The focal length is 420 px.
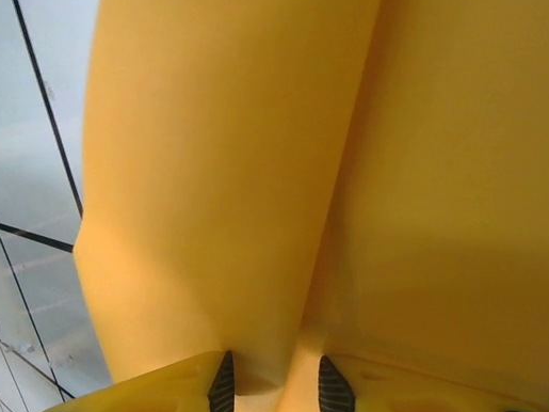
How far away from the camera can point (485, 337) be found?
0.215 feet

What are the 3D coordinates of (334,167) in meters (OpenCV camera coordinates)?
(0.010, -0.007, 0.071)

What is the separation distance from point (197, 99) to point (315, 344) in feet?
0.18

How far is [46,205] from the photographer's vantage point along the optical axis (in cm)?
15.7

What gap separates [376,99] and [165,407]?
60 millimetres

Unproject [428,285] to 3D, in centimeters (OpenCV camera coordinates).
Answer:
(2.5, 1.3, 6.9)

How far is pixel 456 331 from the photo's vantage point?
0.224 feet

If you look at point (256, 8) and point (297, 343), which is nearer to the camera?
point (256, 8)

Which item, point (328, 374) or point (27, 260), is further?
point (27, 260)

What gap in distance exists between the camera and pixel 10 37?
12.9cm

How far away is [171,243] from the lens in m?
0.10

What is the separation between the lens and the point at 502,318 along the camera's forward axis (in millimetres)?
63

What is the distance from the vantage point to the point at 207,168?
0.09 metres

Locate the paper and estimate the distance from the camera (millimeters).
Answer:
(254,145), 76 millimeters

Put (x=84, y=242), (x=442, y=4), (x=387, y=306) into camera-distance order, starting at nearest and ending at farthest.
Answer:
(x=442, y=4), (x=387, y=306), (x=84, y=242)

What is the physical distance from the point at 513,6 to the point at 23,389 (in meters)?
0.36

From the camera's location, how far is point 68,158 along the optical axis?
0.435 ft

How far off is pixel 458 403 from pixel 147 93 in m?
0.08
